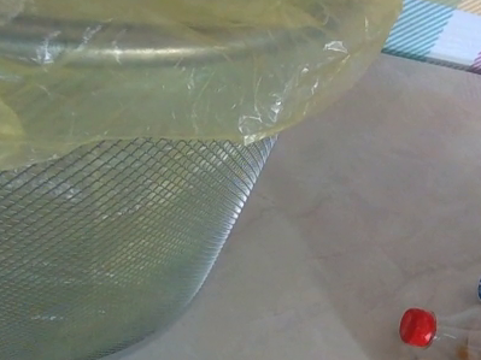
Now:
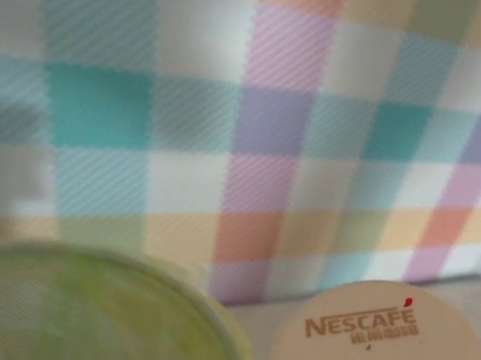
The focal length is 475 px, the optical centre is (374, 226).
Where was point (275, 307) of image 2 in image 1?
hidden
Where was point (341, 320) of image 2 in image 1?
moved
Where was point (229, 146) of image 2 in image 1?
out of view
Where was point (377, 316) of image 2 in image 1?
moved
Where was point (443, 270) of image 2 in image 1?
out of view
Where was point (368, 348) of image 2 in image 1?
moved
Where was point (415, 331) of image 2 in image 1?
moved
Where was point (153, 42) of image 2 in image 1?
out of view
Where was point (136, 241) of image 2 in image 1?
out of view
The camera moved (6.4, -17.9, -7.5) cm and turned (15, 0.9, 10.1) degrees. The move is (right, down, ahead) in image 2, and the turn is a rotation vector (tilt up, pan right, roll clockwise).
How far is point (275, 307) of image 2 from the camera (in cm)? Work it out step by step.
Match in image 1: hidden, so can't triangulate
Depth by eye ≈ 72.8 cm
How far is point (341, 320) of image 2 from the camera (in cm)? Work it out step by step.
Match in image 1: it moved, so can't triangulate
Depth by eye ≈ 7.3 cm
